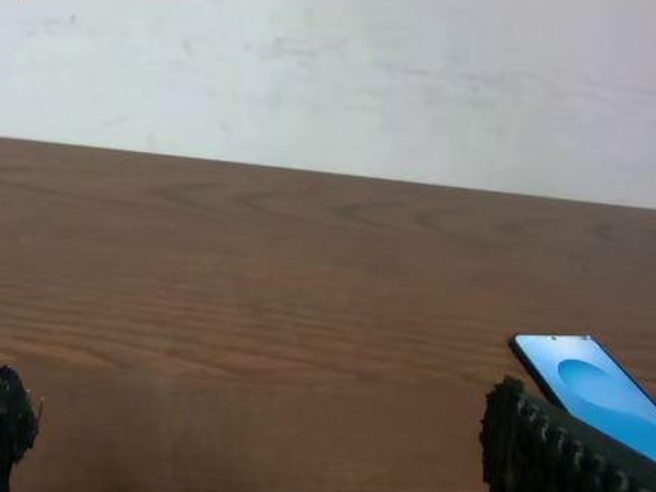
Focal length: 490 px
Ignoring sideways offset, the phone @ (581, 381) is ahead of the fingertips along the tool axis by 7.6 inches.
The left/right gap between the gripper fingers and the phone @ (581, 381) measures 9.0 inches to the right.
